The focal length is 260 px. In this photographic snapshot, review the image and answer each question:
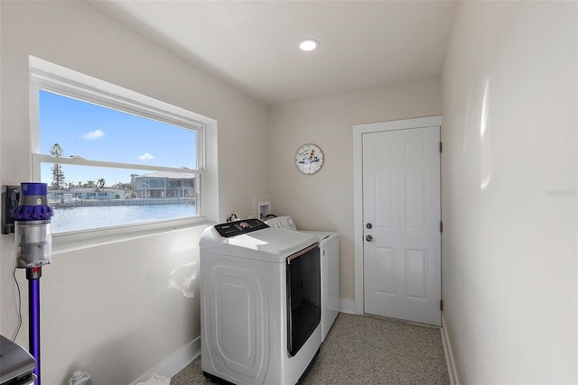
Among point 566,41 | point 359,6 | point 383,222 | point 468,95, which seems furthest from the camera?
point 383,222

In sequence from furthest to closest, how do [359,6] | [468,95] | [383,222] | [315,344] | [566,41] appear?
[383,222], [315,344], [359,6], [468,95], [566,41]

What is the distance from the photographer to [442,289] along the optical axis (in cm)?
250

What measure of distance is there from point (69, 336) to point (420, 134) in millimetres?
3096

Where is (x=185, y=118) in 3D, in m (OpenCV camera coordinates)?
(-0.92, -0.66, 2.29)

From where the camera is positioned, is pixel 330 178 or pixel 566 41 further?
pixel 330 178

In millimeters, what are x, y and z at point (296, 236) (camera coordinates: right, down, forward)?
(60, 344, 2018)

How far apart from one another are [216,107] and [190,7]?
0.96m

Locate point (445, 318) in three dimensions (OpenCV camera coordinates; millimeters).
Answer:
(1414, 1141, 2340)

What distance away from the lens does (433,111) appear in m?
2.57

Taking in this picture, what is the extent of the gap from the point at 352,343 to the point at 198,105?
2.51 meters

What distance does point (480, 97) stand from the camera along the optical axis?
3.52ft

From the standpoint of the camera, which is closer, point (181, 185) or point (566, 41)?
point (566, 41)

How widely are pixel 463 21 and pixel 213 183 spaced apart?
7.06 ft

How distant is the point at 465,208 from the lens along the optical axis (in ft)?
4.62

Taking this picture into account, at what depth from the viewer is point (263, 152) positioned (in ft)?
10.6

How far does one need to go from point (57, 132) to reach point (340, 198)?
245 cm

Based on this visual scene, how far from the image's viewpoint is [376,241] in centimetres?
280

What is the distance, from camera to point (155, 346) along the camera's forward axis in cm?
186

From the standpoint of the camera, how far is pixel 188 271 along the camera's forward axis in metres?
2.14

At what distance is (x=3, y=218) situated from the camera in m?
1.16

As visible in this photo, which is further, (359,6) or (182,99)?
(182,99)

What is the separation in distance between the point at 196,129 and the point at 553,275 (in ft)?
8.28
